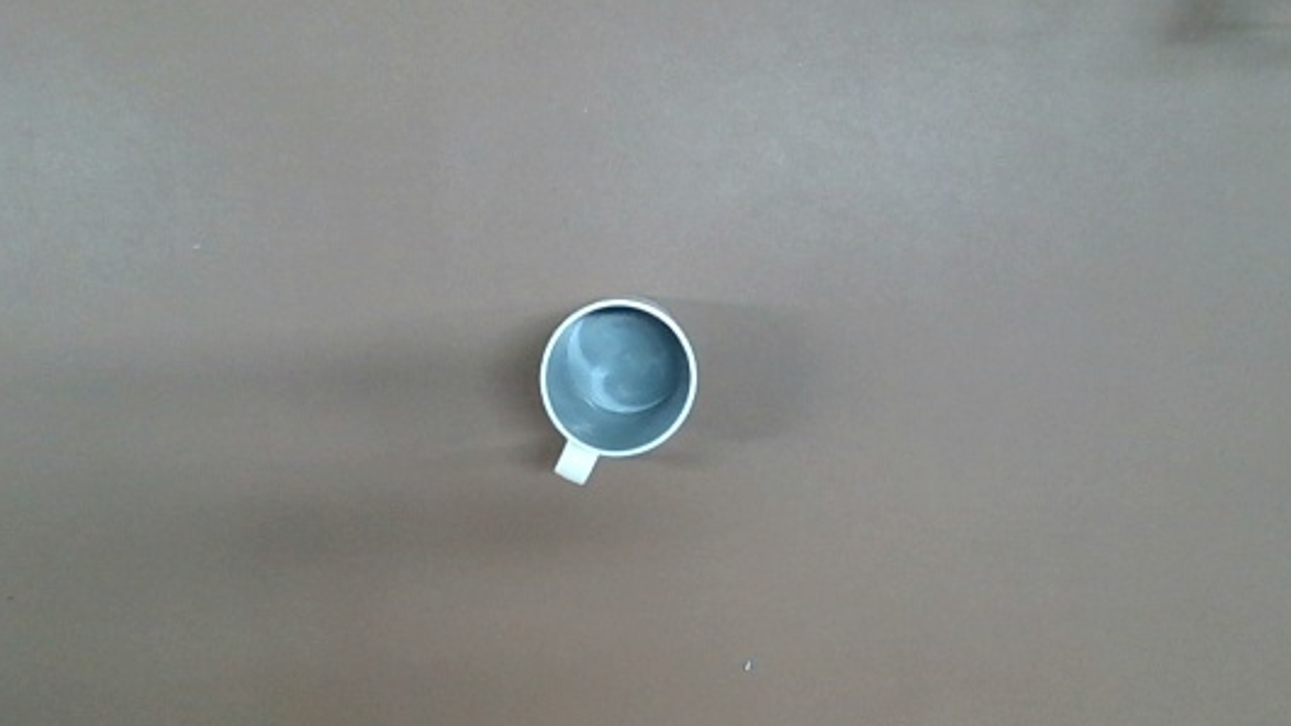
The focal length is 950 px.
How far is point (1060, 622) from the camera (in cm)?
61.2
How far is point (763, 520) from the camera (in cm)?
60.5
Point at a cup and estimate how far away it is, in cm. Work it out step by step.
Pixel: (617, 373)
Opposite edges: (575, 312), (644, 451)
Size in pixels = sqrt((644 - 575)^2 + (451 - 312)^2) = 155 px
Real size ≈ 9.7 cm
Distance from the camera = focal length * real size / size in pixels = 950 * 9.7 / 155 = 59.5 cm
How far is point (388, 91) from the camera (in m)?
0.559
